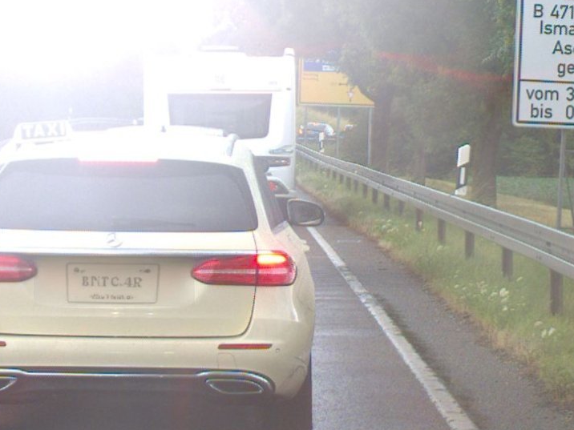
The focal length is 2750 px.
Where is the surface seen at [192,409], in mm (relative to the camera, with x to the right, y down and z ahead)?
(-420, 858, 12190)

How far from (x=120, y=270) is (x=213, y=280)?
1.36 ft

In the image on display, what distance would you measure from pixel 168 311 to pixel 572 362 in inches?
191

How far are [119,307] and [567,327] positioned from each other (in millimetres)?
7611

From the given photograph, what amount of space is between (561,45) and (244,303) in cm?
2415

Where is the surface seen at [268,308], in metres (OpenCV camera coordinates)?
(-0.08, 0.41, 12.18)

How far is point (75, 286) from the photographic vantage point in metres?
12.0

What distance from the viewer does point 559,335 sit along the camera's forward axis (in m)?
18.6

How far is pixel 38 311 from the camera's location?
12.2 metres

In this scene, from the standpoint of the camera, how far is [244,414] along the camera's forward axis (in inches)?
484

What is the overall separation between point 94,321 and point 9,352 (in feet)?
1.32

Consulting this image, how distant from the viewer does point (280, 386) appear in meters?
12.2

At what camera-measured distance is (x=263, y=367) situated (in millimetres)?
12130

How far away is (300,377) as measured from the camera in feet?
40.1

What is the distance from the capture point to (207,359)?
12.1 metres

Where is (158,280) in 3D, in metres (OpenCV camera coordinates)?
(-0.57, 0.29, 12.21)

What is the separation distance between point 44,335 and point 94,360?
0.26 meters

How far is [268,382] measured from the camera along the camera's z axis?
12120 millimetres
